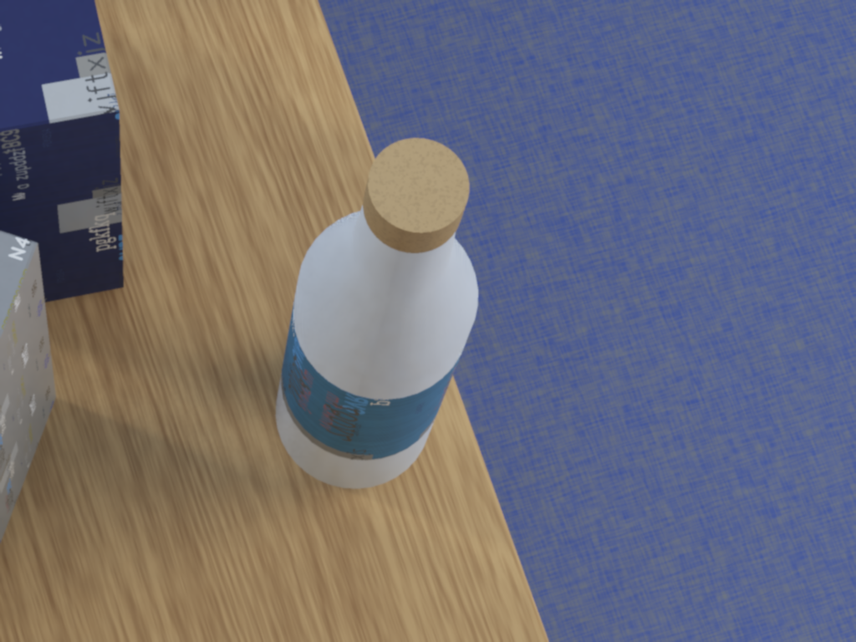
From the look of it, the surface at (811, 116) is 178.7 cm from the camera.
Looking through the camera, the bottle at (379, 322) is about 74.9 cm away.
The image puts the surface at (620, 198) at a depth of 174.7 cm.
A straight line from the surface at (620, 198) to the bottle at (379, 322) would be 101.4 cm long.
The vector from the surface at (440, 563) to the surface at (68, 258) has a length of 18.1 cm.
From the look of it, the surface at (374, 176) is 69.3 cm from the camera.
